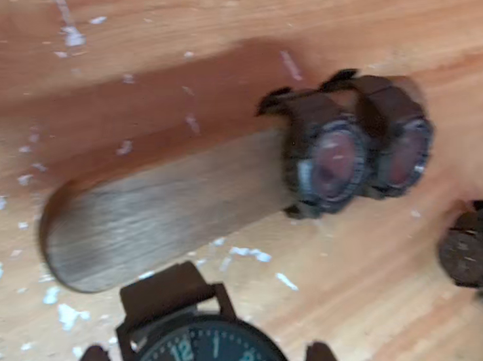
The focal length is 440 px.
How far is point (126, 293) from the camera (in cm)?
10.1
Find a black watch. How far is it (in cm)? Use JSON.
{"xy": [325, 146], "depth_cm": 23.5}
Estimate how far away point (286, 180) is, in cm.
24.1
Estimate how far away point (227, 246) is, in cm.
31.2
